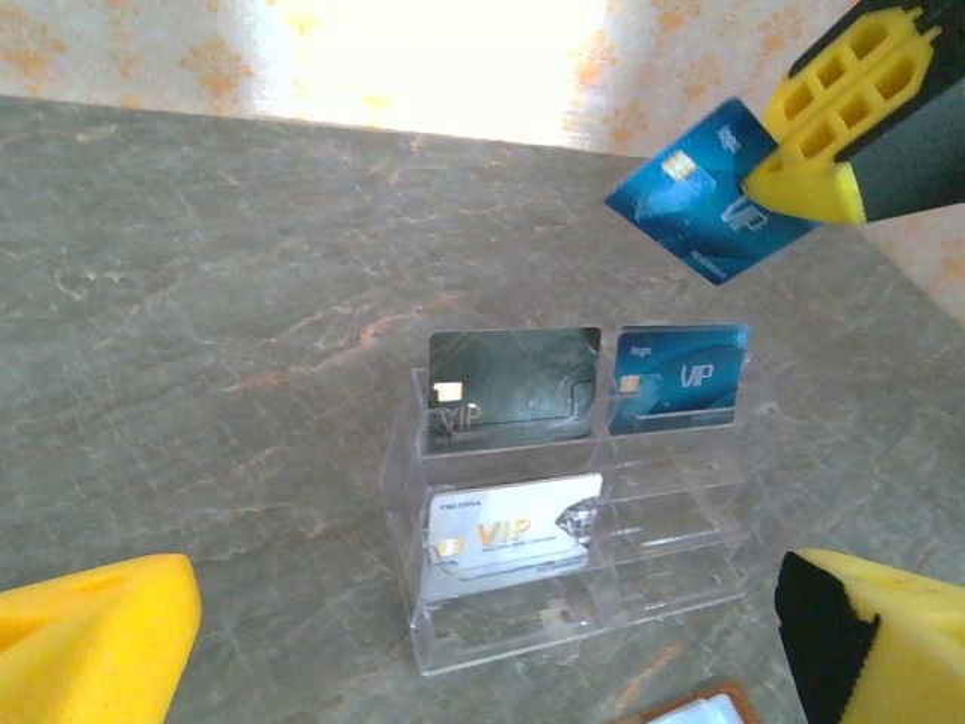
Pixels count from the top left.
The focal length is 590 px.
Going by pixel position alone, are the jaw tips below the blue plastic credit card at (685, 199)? yes
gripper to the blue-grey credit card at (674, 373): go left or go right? right
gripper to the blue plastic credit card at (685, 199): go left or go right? right
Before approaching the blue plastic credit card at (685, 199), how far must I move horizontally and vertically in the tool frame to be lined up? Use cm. 7.2 cm to the right and 3.2 cm up
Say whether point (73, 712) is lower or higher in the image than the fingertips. lower
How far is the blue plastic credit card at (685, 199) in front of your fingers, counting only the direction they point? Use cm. 14.9 cm
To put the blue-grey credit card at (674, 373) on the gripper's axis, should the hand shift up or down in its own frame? down
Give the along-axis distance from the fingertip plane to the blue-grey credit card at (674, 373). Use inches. 8.2 in
